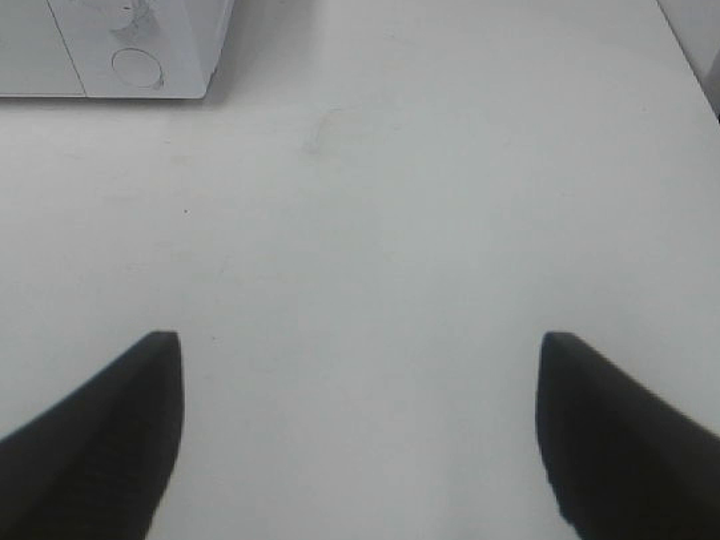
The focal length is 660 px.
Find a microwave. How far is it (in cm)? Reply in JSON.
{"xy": [61, 3], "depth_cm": 45.5}
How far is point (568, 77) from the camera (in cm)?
55.9
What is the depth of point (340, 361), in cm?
38.3
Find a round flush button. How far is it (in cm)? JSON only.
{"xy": [136, 67], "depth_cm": 49.4}
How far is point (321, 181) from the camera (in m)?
0.478
